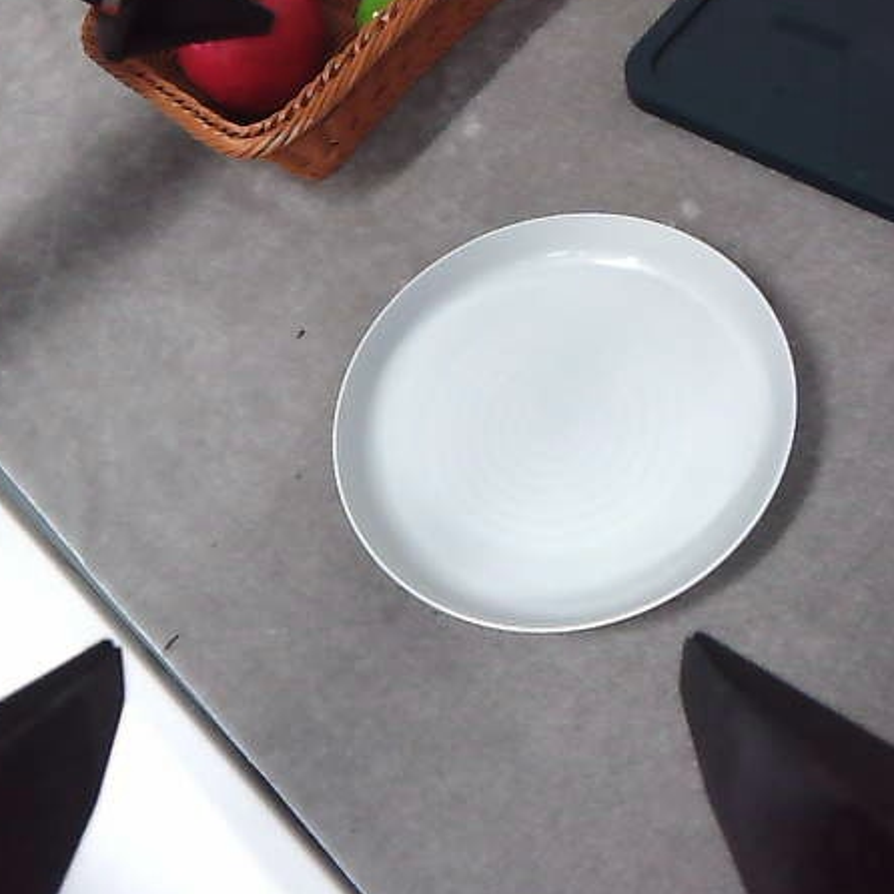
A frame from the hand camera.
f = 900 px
Looking at the picture, what's the actual width of the plate in centimeters? Leave out the unit.

18.4

If you measured straight from the tomato located at (251,75) to the black tray located at (874,85) with a ruler, what would you get in centimeters? Leave out the unit.

28.7

Between the black tray and the tomato located at (251,75), which is further from where the shot was taken?

tomato

